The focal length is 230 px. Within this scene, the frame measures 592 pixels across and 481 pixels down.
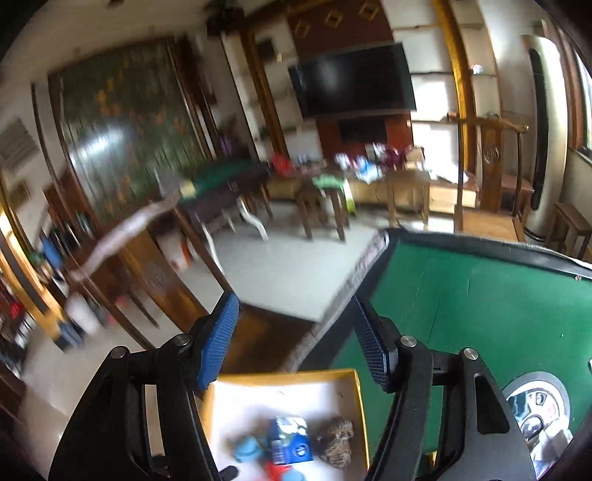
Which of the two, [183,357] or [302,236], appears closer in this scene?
[183,357]

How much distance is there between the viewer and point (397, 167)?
6.333 ft

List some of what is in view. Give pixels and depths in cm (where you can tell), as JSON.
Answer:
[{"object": "box", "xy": [285, 377], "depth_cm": 30.6}, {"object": "round dish", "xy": [533, 404]}, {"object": "tissue pack", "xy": [291, 440]}, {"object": "grey-brown knit", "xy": [334, 440]}]

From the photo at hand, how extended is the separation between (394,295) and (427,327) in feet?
0.338

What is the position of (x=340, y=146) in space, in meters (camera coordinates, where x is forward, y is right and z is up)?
(2.449, 0.559, 1.122)

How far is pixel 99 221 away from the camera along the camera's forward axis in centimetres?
201.8

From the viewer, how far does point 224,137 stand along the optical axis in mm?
3178

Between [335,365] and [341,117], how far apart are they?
2.422 meters

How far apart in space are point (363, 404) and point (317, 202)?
196.3 centimetres

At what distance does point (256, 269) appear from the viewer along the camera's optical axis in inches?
73.97

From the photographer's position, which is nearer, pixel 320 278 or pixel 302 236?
pixel 320 278

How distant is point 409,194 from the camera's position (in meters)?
1.933

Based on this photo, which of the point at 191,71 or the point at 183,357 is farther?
the point at 191,71

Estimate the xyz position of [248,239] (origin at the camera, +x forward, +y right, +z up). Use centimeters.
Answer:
(235.2, -46.0, 3.2)

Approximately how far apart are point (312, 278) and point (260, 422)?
1390mm

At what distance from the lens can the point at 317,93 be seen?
2.085 metres

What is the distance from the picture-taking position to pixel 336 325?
407 millimetres

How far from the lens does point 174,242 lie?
80.04 inches
